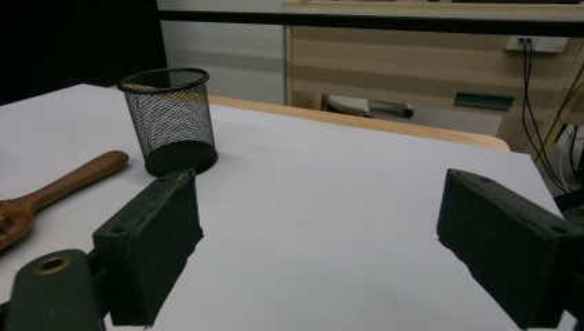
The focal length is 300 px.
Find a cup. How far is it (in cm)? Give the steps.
Position in the image: (168, 120)
Opposite edges: (134, 125), (209, 117)
Apparent span = sqrt((209 - 134)**2 + (125 - 117)**2) = 75 px
Real span ~ 7.5 cm
Distance from the camera = focal length * real span / apparent span = 300 * 7.5 / 75 = 30.0 cm
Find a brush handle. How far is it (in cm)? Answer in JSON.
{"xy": [69, 182], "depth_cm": 29.1}
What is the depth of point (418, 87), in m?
1.358
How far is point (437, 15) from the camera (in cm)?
117.0
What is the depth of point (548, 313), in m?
0.067
